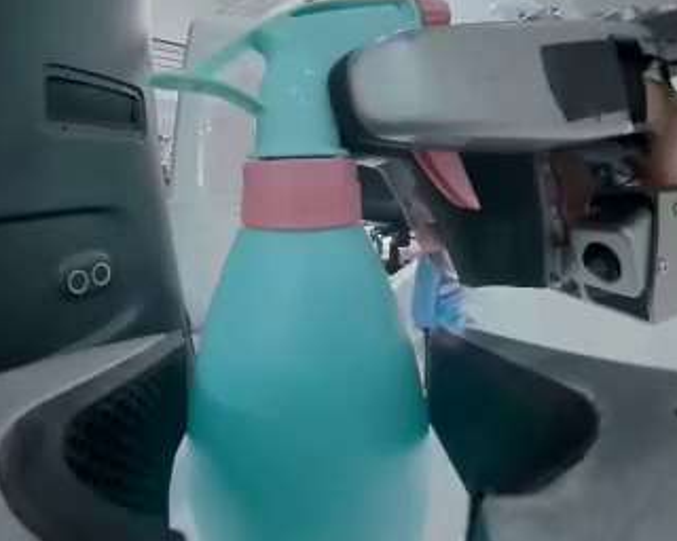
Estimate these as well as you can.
Relative to the camera, the pink collar located at <303, 193> sits at a depth of 6.7 cm.
The segment joining the teal spray bottle located at <307, 427> and the pink collar located at <303, 193> has a length of 5.3 cm.
The Euclidean distance from the point at <407, 41> to the point at <233, 7> measures 718.7 cm.
Of the point at <400, 377> and the point at <233, 7>, the more distant from the viewpoint is the point at <233, 7>.
The teal spray bottle located at <307, 427> lies at roughly 7.2 cm from the camera.
